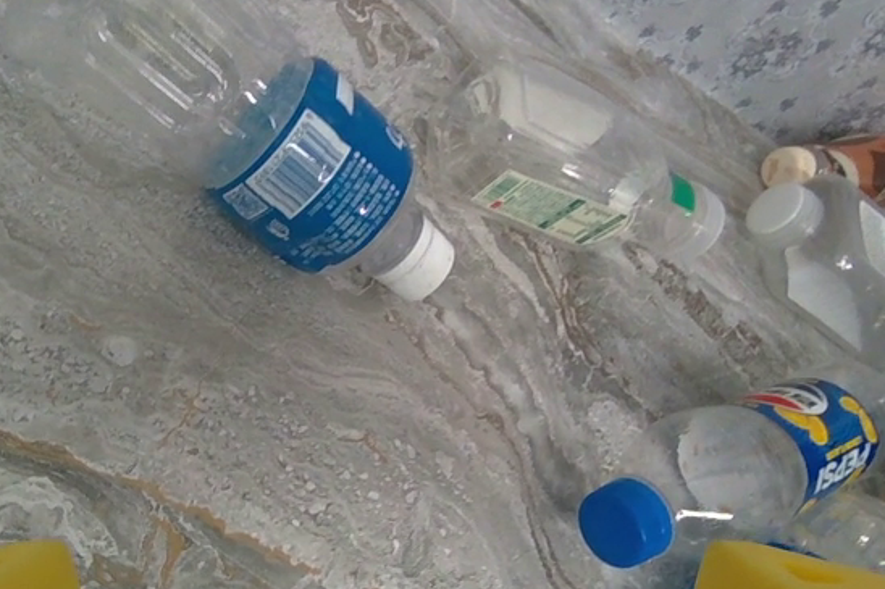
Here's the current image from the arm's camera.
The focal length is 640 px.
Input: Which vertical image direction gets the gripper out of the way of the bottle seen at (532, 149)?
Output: down
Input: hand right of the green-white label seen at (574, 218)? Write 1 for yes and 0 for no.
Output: 0
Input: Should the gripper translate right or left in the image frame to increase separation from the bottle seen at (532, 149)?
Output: left
